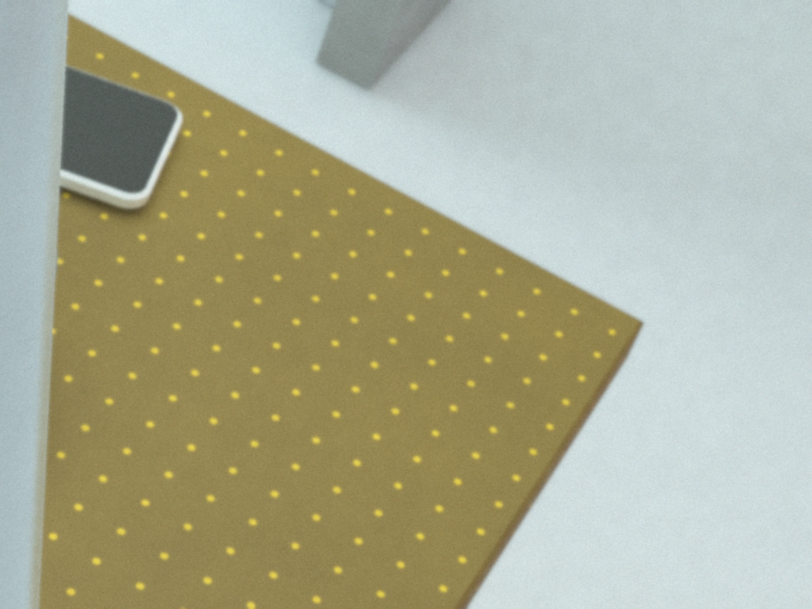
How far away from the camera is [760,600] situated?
2.081m

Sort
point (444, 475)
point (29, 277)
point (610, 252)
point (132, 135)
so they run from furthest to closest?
point (610, 252) → point (132, 135) → point (444, 475) → point (29, 277)

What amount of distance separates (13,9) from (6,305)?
81mm

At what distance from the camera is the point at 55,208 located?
54.0cm

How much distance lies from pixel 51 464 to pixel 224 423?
7.9 centimetres

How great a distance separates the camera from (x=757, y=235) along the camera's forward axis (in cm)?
243.4

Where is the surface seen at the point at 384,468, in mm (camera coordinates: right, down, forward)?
(-9, 67, 1079)

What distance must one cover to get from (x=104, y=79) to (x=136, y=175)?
0.214ft

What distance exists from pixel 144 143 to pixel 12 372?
0.620 m

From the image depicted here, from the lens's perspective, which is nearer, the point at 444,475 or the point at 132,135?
the point at 444,475

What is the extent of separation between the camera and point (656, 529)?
6.911 ft

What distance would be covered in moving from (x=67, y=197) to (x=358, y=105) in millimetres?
1270

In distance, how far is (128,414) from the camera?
105.9 cm

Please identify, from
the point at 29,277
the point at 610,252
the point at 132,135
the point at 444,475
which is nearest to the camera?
the point at 29,277

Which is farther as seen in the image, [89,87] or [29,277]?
[89,87]

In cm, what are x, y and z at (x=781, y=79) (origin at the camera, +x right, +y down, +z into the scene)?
(37.7, -22.6, 263.7)

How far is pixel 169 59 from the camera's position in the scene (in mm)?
2370

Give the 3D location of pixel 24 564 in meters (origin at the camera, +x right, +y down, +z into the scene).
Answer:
(-0.089, 0.061, 0.614)

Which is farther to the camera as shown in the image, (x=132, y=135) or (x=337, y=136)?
(x=337, y=136)

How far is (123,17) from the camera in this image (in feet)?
7.859

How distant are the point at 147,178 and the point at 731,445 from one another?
1.138 m

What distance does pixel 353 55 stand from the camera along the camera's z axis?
2.403 meters

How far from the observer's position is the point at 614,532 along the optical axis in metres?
2.090
